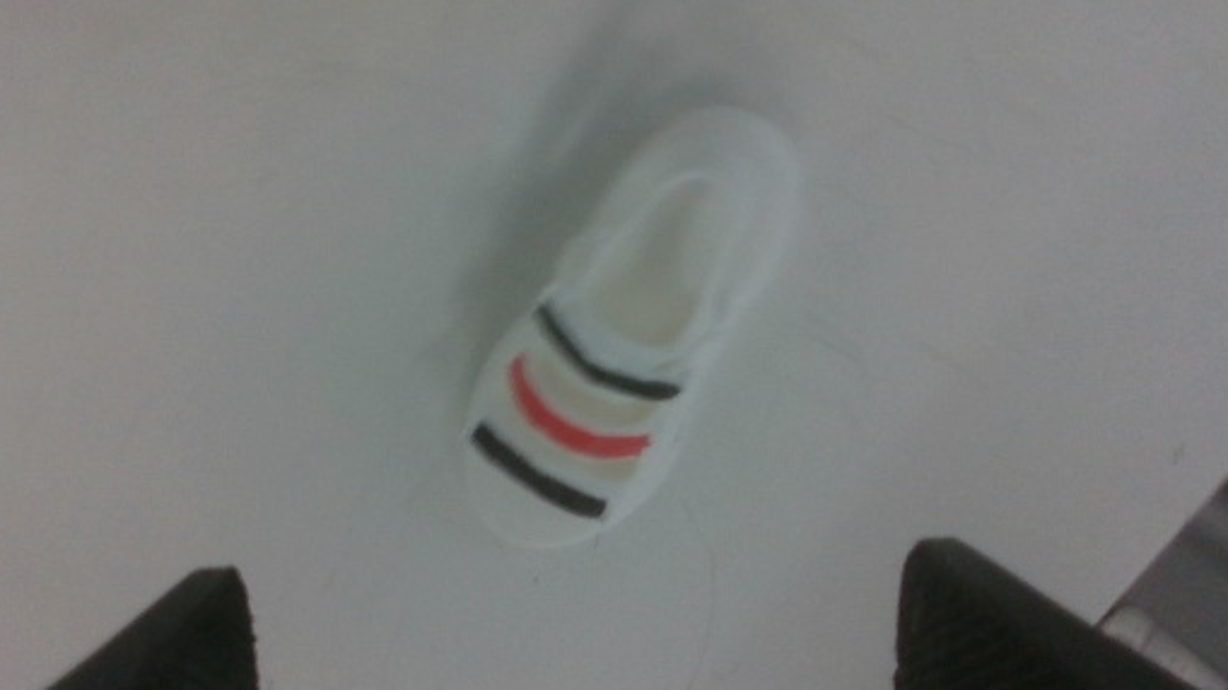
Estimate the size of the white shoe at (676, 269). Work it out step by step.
Real size ≈ 12.8 cm
Endpoints: (498, 528), (773, 131)
Apparent size = √((773 - 498)² + (528 - 131)²) = 483 px
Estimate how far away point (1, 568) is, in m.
0.36
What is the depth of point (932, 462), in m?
0.29
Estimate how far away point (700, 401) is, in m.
0.30
